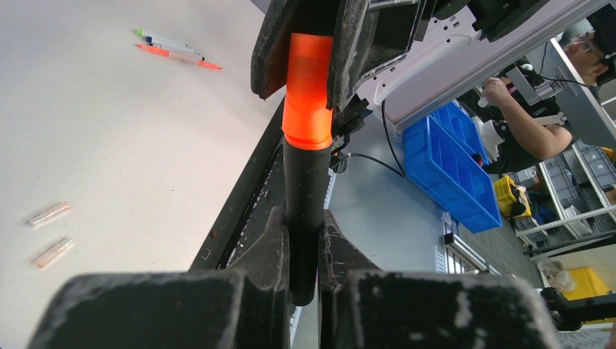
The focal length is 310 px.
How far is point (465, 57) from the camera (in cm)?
77.0
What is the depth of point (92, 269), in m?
0.32
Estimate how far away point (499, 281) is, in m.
0.03
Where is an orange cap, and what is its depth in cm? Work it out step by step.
Pixel: (306, 116)
Endpoints: (306, 149), (309, 35)
Span in the image = sqrt((309 - 306)^2 + (149 - 35)^2) = 114 px
Actual span: about 3.3 cm
Depth = focal length * actual span / span in the image = 310 * 3.3 / 114 = 9.0 cm
